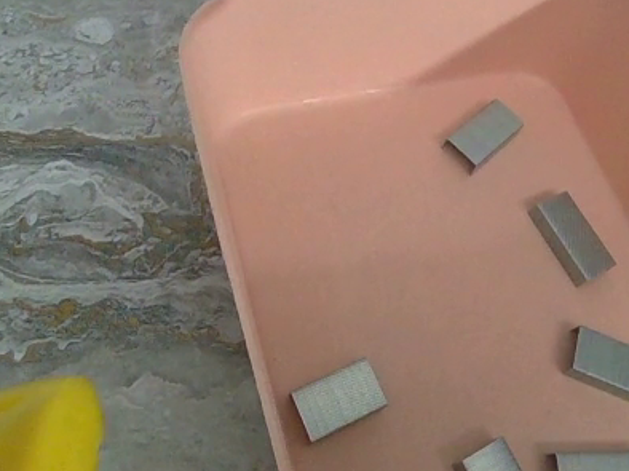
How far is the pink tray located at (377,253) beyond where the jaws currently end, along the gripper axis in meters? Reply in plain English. 0.076 m forward.
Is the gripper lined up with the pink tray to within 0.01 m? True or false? False
